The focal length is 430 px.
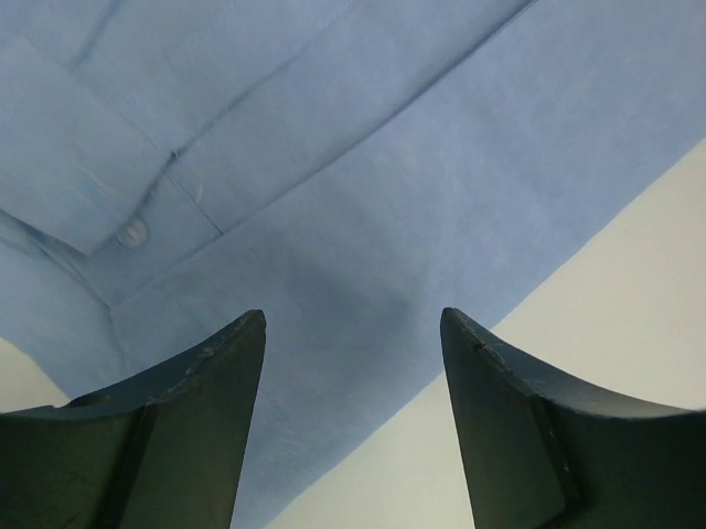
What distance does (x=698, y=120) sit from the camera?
167 mm

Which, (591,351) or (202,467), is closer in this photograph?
(202,467)

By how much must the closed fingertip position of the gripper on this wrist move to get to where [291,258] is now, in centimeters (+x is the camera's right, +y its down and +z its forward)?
(-2.2, -1.9, 1.7)

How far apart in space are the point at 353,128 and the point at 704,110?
0.139m

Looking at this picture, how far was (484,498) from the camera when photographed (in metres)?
0.099

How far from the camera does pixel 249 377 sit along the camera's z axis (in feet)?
0.411

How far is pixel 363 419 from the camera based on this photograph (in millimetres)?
177

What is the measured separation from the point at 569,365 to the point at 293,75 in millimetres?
171

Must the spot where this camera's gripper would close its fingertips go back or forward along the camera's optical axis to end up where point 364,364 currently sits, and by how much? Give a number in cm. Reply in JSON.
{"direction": "forward", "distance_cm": 2.5}

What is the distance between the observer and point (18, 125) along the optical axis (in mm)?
153

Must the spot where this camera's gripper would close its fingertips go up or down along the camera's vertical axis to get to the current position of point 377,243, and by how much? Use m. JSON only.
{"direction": "up", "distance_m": 0.025}

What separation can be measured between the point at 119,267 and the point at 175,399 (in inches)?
4.38

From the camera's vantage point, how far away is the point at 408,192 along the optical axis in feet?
0.539

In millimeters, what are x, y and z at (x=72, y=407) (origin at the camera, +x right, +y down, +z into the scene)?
(-46, 24, 70)

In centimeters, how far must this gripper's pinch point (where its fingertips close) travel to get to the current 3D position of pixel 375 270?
2.6

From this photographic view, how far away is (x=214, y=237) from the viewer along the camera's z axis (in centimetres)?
16.5

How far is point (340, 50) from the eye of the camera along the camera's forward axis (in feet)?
0.512

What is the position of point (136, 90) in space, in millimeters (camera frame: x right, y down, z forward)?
(-80, -62, 157)

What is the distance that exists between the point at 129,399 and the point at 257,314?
2.62 inches

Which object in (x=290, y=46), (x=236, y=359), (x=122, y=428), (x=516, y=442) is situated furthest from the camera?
(x=290, y=46)

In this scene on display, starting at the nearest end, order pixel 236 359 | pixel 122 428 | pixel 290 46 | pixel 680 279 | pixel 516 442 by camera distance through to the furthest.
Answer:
pixel 122 428, pixel 516 442, pixel 236 359, pixel 290 46, pixel 680 279

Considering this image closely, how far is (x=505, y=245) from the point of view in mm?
172

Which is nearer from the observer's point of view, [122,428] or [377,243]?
[122,428]

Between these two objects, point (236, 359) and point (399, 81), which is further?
point (399, 81)

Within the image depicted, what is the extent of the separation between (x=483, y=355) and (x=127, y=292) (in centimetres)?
13.9

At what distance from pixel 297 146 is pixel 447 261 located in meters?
0.074

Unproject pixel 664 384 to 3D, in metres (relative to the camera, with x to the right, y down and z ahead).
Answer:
(0.146, 0.058, 0.196)
